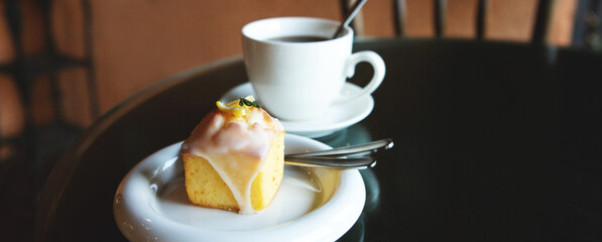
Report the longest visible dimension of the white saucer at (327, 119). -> 13.2 cm
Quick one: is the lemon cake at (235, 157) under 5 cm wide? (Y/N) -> N
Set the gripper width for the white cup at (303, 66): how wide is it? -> 9.1 cm
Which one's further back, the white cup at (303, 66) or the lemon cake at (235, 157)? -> the white cup
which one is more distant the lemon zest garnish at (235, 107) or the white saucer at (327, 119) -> the white saucer
